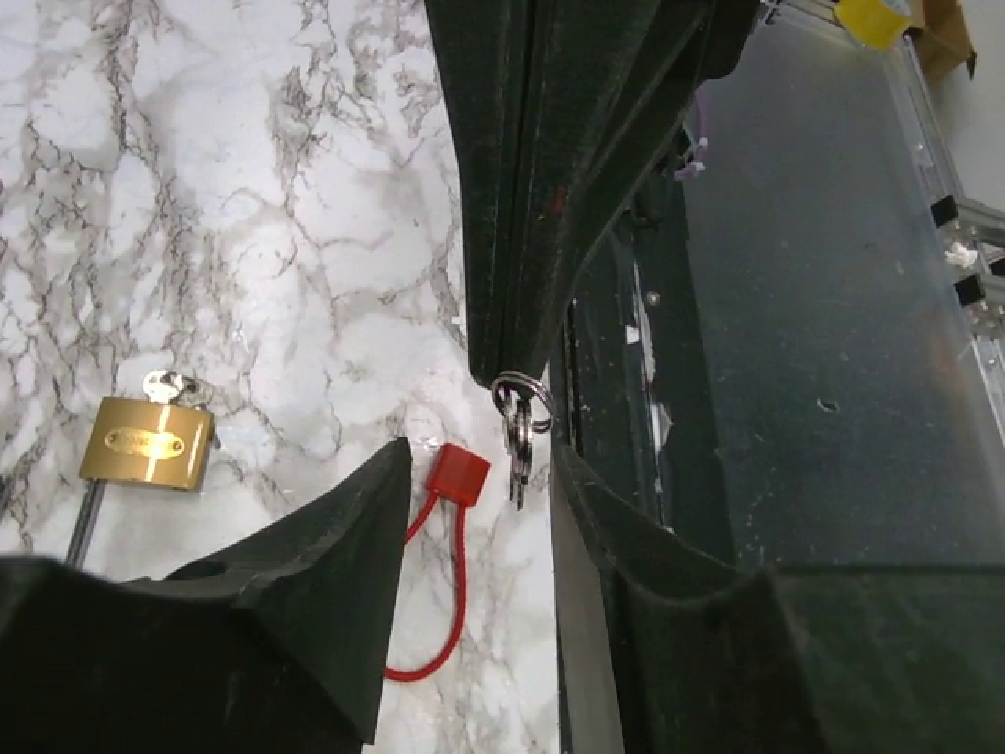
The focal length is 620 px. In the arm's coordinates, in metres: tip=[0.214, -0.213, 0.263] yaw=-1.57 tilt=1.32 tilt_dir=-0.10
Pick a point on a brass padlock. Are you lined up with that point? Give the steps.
Brass padlock: pixel (154, 440)
Spot straight below the gripper: (480, 462)
Offset right in the picture ~ -0.116 m
Offset up in the picture ~ 0.066 m
Picture right, in the arm's axes = (cos(yaw), sin(yaw)) = (cos(-1.57), sin(-1.57)) = (0.001, -1.000)
Picture up, in the arm's axes = (-sin(yaw), cos(yaw)) = (1.000, 0.001)
Move = offset right * picture right + offset up * picture up = -0.116 * (0.001, -1.000) + 0.066 * (1.000, 0.001) = (0.066, 0.116) m
Goal = tip + move = (0.214, -0.213) + (0.066, 0.116) = (0.280, -0.097) m
Length of the move = sqrt(0.066**2 + 0.116**2) = 0.133 m
Lined up (within 0.02 m)? 0.133 >= 0.02, so no
